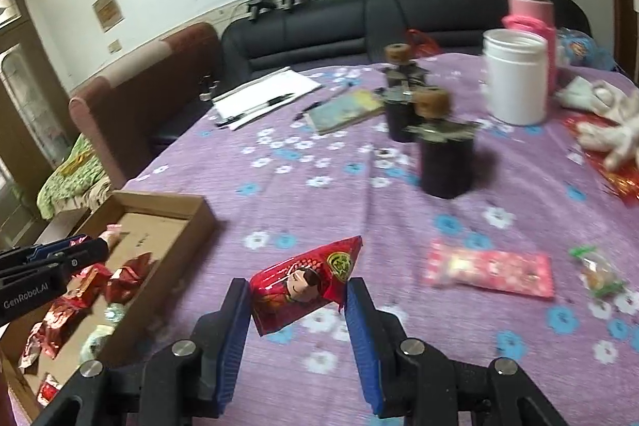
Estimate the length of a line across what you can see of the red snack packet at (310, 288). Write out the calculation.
Physical size ≈ 2.3 cm
Edges: (299, 255), (317, 308)
Size in the image = sqrt((317 - 299)^2 + (308 - 255)^2) = 56 px
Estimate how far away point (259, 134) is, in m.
0.49
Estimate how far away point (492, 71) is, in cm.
30.4
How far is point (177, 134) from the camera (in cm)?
132.9
